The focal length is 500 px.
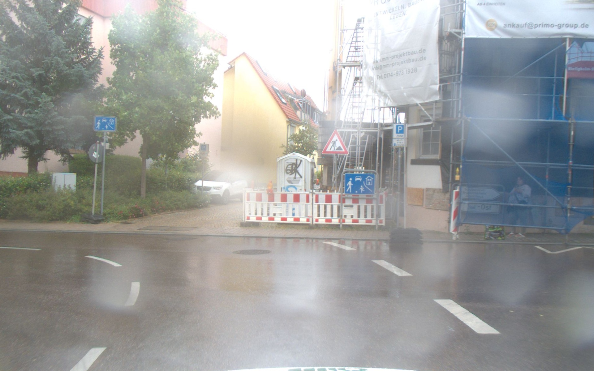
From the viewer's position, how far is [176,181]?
2380cm

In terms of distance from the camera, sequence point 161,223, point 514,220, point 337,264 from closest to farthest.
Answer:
point 337,264 < point 514,220 < point 161,223

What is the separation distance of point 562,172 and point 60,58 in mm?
16904

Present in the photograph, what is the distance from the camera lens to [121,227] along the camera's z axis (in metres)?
15.2

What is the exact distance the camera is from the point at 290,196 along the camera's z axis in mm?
15212

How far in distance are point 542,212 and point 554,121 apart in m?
2.16

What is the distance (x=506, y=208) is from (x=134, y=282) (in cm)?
1041

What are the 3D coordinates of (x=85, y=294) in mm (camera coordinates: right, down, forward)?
(-2868, 1419, 6614)

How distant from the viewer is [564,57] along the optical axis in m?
12.9

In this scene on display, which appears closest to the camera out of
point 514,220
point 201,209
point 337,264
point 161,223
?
point 337,264

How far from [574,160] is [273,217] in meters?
8.30

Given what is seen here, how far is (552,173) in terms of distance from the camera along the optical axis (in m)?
13.9

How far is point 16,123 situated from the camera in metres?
18.9

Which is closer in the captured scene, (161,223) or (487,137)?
(487,137)

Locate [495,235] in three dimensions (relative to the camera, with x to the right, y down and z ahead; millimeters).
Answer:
(4944, 1299, 12773)

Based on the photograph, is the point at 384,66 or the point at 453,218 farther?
the point at 384,66

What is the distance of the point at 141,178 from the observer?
20891mm

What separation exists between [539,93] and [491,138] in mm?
1670

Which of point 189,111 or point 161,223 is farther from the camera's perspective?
point 189,111

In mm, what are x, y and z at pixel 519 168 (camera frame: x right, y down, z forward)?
(5350, -321, 12300)

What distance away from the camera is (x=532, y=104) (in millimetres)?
13989

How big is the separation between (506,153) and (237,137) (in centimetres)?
2990

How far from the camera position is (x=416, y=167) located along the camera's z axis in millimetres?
15360
